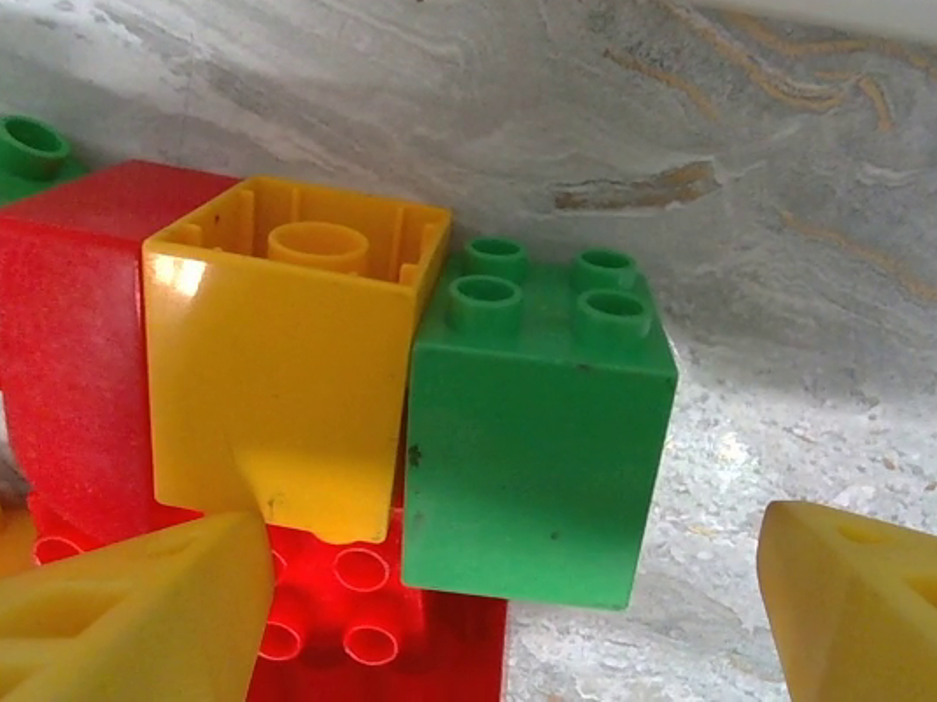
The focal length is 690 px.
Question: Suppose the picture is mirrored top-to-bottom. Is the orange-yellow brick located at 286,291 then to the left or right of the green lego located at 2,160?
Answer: right

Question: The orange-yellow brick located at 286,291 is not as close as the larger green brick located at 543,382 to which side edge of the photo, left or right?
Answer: right

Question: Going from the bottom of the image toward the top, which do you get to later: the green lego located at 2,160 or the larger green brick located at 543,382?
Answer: the green lego

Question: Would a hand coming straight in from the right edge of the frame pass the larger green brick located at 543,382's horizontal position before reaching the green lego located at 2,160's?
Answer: yes

